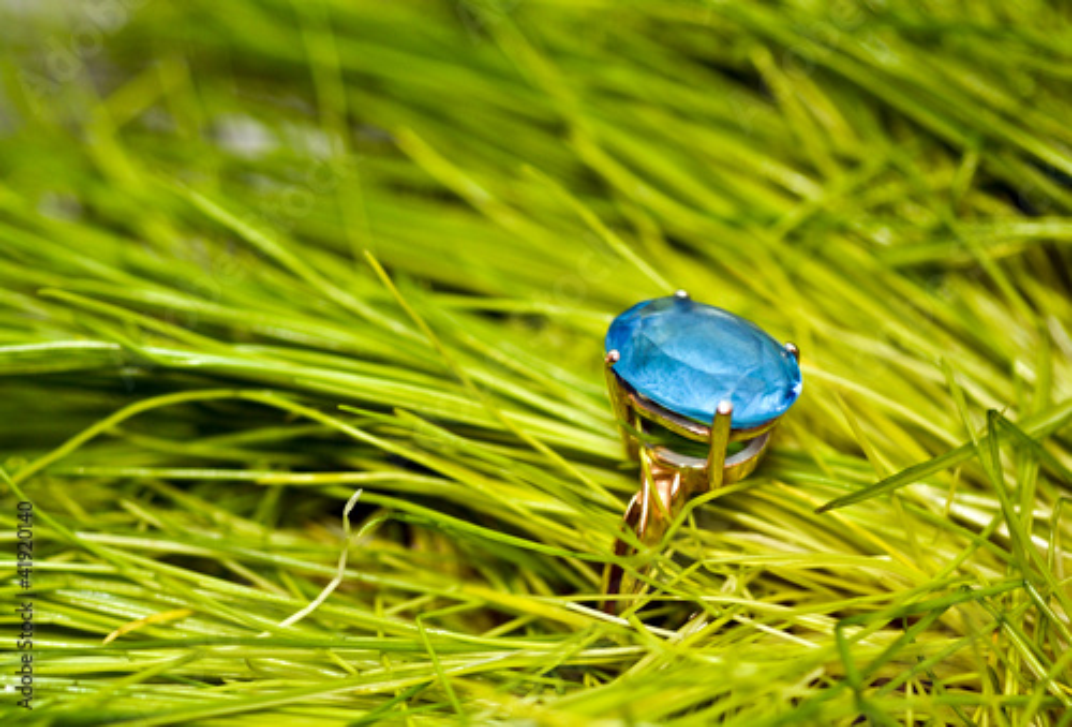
Judging from the image, the blue gemstone near (704, 361) is about 1.4 centimeters long.
Straight-line distance, the blue gemstone near (704, 361) to the gold prong near (620, 404): 0.7 centimeters.
